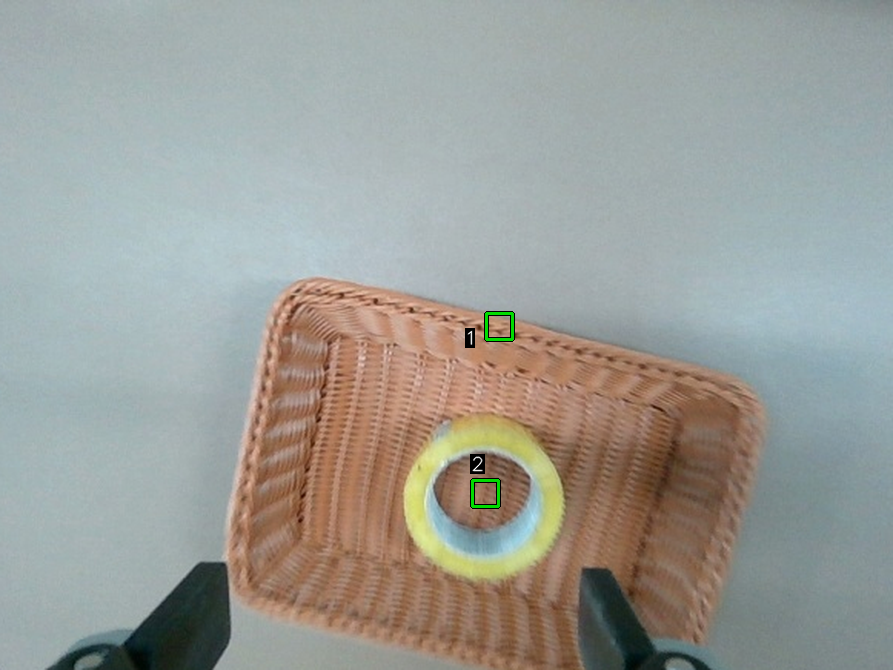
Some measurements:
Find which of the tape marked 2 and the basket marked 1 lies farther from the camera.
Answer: the tape
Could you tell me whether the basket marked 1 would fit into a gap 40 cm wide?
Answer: yes
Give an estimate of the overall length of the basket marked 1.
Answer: 34 cm
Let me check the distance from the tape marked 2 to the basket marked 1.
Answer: 15 cm
